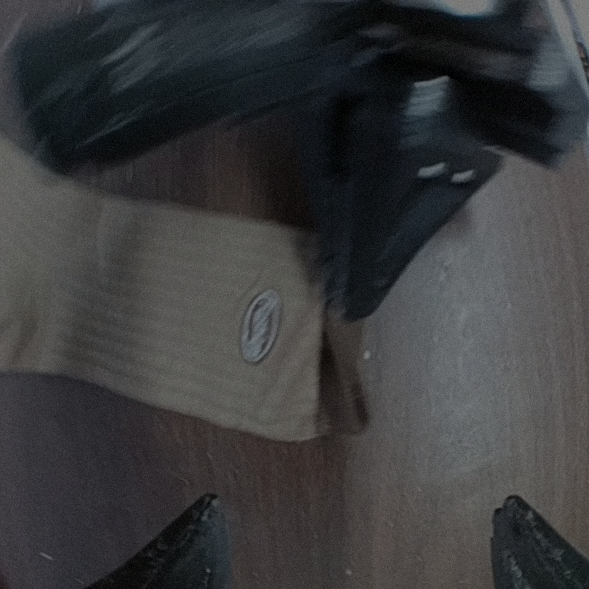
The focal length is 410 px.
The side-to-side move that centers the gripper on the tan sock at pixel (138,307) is 0.093 m to the left.
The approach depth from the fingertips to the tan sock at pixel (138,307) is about 0.078 m.
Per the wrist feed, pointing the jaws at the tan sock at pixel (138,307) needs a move up.
